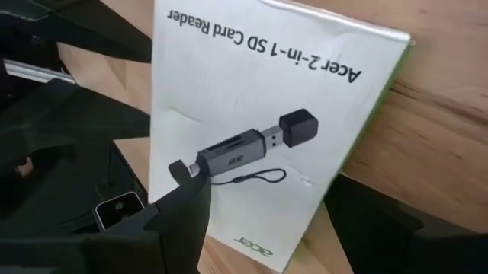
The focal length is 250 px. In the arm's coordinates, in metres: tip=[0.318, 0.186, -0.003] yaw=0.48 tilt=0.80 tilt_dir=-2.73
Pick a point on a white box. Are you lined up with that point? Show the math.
White box: pixel (259, 144)
Spot straight below the gripper: (273, 180)
Offset right in the picture ≈ 0.003 m
Offset up in the picture ≈ 0.020 m
Picture right, in the arm's axes = (cos(yaw), sin(yaw)) = (cos(0.48), sin(0.48)) = (0.887, 0.462)
Picture up, in the arm's axes = (-sin(yaw), cos(yaw)) = (-0.462, 0.887)
Move = offset right · picture right + offset up · picture up = 0.003 · (0.887, 0.462) + 0.020 · (-0.462, 0.887) = (-0.007, 0.019) m
Target = tip + move = (0.318, 0.186) + (-0.007, 0.019) = (0.311, 0.205) m
Distance to move = √((-0.007)² + 0.019²) = 0.02025 m
Lined up (within 0.02 m)? 0.02025 ≥ 0.02, so no
